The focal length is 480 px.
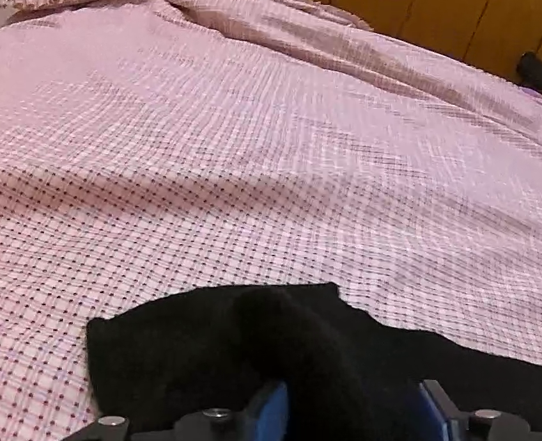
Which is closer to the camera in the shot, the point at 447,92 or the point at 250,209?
the point at 250,209

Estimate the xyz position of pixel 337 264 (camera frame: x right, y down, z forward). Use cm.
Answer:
(4.2, 2.8, 30.2)

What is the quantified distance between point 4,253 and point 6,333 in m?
0.061

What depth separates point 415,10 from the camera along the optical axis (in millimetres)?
2544

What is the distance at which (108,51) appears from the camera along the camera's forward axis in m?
0.565

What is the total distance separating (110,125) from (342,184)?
0.637 ft

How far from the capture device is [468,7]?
250.1 cm

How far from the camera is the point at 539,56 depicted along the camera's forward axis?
256.3 cm

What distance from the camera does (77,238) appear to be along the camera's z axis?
0.865 ft

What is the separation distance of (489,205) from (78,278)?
0.356m

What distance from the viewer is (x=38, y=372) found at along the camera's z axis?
0.184 metres

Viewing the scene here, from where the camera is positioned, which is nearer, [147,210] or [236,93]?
[147,210]

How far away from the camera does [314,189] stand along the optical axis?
351 millimetres

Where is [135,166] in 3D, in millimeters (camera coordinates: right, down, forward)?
(-89, -36, 306)

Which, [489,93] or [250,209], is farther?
[489,93]

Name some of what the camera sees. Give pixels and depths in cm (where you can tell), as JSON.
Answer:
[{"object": "small black garment", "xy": [532, 384]}, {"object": "pink checked bedspread", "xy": [291, 133], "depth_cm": 44.9}]

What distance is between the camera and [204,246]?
0.285 metres

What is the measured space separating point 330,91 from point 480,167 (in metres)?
0.228
